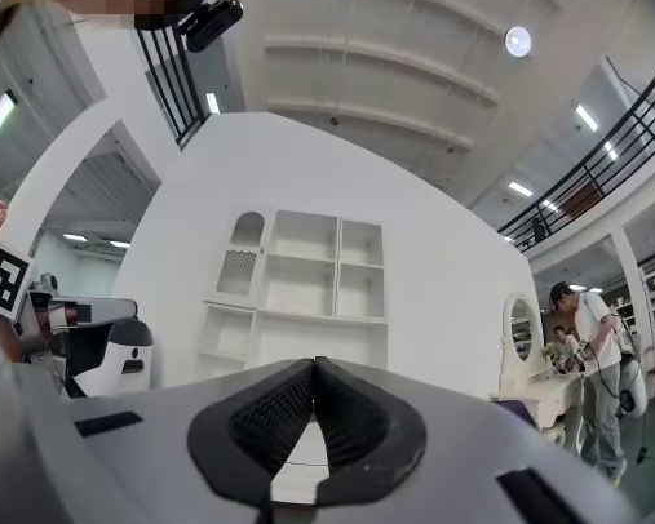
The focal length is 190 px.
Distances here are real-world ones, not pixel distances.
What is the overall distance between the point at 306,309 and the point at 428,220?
1.307 metres

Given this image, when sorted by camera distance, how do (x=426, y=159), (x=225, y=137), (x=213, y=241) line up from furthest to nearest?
(x=426, y=159) → (x=225, y=137) → (x=213, y=241)

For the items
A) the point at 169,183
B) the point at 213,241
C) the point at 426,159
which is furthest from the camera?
the point at 426,159

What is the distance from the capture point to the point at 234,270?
0.975 m

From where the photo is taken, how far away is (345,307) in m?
1.227

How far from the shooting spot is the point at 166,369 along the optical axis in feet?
2.906

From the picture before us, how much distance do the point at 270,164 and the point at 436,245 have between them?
1.622m

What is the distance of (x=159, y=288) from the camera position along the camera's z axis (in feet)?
3.517

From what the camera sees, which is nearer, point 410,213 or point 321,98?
point 410,213

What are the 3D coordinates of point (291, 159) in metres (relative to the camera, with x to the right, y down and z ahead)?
(-0.333, -0.977, 1.703)

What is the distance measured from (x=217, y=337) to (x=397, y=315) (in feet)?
3.749

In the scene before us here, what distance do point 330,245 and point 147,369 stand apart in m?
1.363

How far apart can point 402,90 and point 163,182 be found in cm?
514.3

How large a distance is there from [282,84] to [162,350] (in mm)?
5437

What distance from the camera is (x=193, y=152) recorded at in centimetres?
163.5

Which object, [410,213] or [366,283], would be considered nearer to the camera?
[366,283]

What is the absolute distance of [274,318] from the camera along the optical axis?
1.140m

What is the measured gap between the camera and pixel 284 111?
398.8cm

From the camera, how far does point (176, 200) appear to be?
1367 mm

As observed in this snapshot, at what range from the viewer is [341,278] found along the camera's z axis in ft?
4.249

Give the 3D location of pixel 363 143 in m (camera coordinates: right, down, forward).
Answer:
(0.979, -3.087, 4.640)

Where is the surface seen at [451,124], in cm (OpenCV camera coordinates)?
(335.0, -362.9, 412.2)
